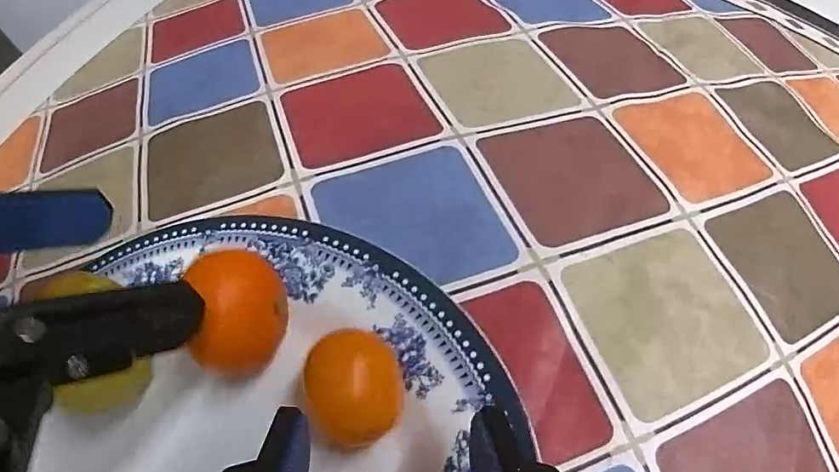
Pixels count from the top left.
As a diptych made by cutting this image in two, which panel shows the yellow fruit near column 114, row 391, right or left?
(A) right
(B) left
=> B
If the photo is flipped horizontally, on which side of the smaller orange near column 350, row 379 would the yellow fruit near column 114, row 391 appear: right or left?
(A) right
(B) left
=> A
